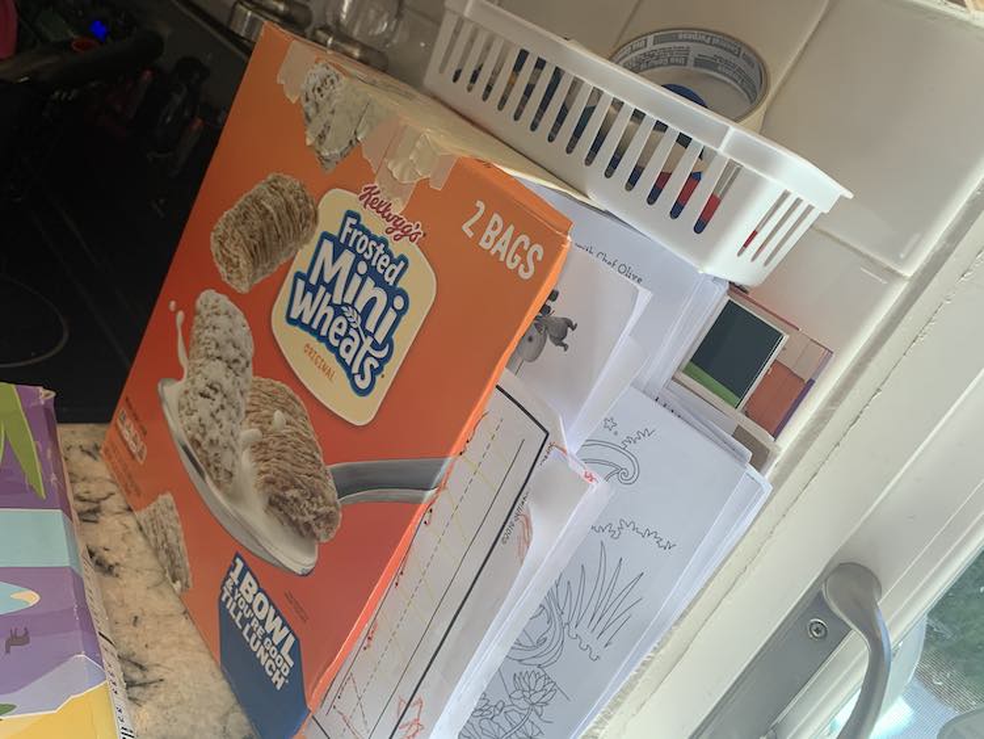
1. Estimate how far from the lens the roll of tape at (x=702, y=70) is. Use inches. A rough figure will do. Write numbers in words.
Thirty-eight inches
2. From end to end, how long is the roll of tape at (x=702, y=70)? Use inches. A rough figure will do. Write numbers in words.
Four inches
